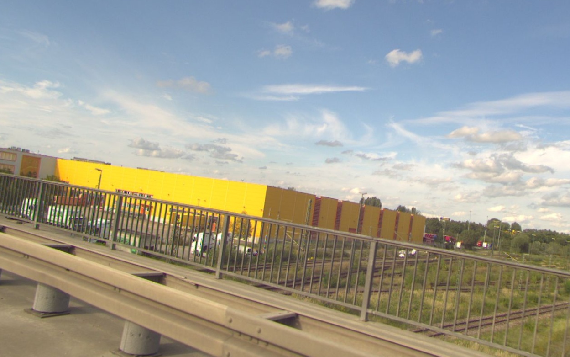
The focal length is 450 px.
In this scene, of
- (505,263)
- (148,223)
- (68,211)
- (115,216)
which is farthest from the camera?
(68,211)

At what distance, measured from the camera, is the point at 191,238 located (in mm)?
7187

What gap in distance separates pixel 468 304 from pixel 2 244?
61937mm

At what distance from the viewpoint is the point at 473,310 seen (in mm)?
55709

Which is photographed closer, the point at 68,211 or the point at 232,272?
the point at 68,211

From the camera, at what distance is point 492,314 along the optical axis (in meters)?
55.2

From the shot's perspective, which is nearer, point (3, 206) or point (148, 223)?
point (148, 223)

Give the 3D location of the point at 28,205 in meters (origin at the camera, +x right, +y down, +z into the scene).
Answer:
(-5.29, 0.57, 10.22)

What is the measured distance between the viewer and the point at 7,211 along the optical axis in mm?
10685

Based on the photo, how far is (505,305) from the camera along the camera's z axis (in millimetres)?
62769

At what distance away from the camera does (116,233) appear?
8421mm

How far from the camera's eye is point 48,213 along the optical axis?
9.75 m

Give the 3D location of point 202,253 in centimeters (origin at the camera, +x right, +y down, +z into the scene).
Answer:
(-124, 111, 707)

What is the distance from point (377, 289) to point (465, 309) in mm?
12755

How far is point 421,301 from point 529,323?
12636mm

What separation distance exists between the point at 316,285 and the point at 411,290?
1239cm

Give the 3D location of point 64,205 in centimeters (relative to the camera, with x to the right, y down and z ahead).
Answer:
(-423, 53, 941)

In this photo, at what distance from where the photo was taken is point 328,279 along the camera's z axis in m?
60.3

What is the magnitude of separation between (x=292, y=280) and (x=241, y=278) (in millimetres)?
8582

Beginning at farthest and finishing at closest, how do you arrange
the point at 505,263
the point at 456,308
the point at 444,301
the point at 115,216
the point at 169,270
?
the point at 444,301 > the point at 456,308 > the point at 169,270 > the point at 115,216 > the point at 505,263

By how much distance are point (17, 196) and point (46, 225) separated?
1312 mm

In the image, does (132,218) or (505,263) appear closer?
(505,263)

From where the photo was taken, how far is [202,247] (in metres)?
7.10
